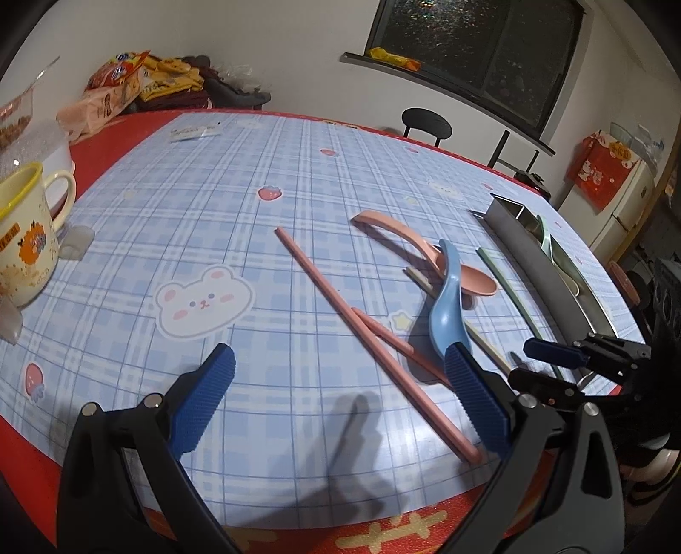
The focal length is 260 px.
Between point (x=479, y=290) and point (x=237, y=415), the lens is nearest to point (x=237, y=415).
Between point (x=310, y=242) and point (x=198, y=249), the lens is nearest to point (x=198, y=249).
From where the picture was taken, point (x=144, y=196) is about 20.6 centimetres away.
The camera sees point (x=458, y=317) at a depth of 18.0 centimetres.
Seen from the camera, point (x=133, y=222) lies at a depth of 18.0 centimetres.
